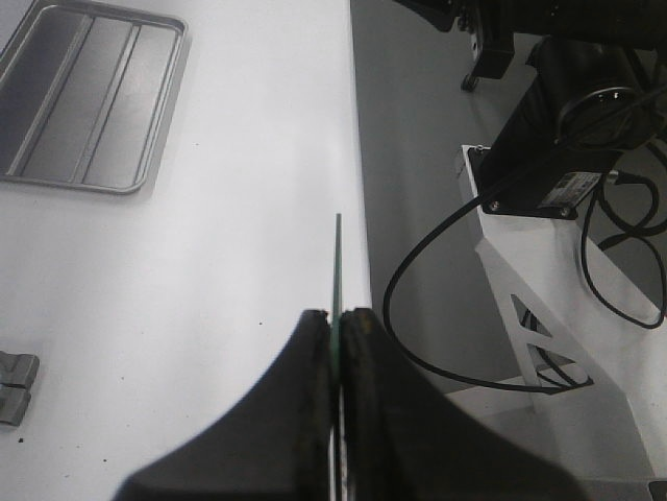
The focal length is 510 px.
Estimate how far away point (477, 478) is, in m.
0.06
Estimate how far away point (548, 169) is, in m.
0.42
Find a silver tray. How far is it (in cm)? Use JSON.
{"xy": [89, 67], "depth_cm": 47.6}
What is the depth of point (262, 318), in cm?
36.6
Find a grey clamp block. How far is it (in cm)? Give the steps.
Location: (17, 367)
Opposite edges: (19, 355), (19, 424)
Apparent span = 424 - 355 = 69 px
Physical span: about 3.9 cm
Depth = focal length * physical span / apparent span = 510 * 3.9 / 69 = 28.8 cm
